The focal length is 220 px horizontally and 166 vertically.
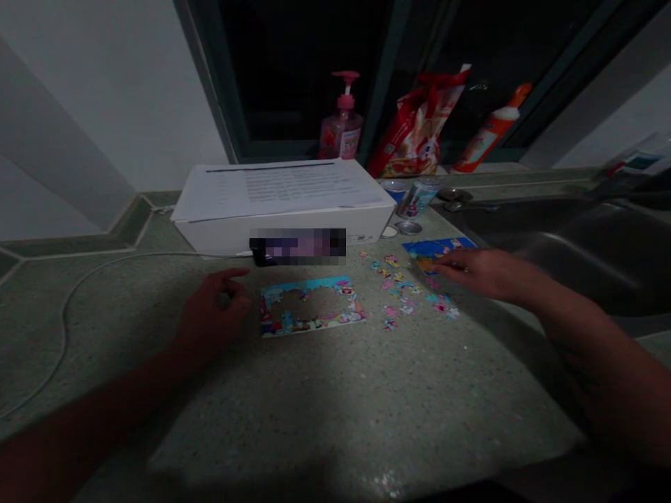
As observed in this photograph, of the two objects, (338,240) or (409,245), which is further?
(409,245)

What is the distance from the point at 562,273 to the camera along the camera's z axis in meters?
0.741

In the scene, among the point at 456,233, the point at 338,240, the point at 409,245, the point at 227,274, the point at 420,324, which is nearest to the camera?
the point at 227,274

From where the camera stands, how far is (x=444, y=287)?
387 millimetres

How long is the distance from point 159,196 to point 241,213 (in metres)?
0.347

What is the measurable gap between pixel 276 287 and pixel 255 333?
94 mm

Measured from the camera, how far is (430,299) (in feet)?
1.201

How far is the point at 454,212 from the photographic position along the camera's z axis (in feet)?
1.839

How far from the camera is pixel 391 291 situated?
14.60 inches

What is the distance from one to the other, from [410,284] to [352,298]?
10.9 centimetres

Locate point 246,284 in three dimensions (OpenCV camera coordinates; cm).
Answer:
(-15.0, 7.3, 35.0)

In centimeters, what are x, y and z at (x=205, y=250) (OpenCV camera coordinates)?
(-22.0, -0.2, 34.8)

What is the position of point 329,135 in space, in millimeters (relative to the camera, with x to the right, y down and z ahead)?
(-15, -330, 464)

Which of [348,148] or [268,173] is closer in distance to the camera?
[268,173]

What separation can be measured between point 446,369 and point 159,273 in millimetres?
475

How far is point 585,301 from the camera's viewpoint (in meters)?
0.240

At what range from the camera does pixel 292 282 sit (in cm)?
36.4

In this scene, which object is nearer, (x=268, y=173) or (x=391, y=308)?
(x=391, y=308)

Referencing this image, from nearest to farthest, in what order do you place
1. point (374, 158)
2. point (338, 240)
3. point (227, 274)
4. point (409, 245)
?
point (227, 274) → point (338, 240) → point (409, 245) → point (374, 158)

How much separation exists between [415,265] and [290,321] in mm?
261

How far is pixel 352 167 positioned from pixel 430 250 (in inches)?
10.95

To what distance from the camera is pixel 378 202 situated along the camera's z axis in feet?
1.174

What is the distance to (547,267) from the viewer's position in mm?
745
